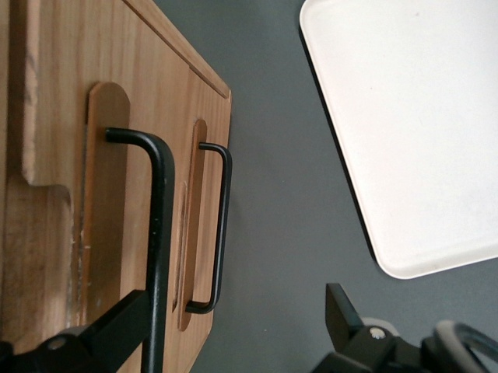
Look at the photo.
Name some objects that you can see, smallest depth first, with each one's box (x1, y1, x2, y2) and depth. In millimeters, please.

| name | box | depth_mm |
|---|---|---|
| wooden cabinet | [0, 0, 231, 372] | 128 |
| white tray | [300, 0, 498, 278] | 374 |

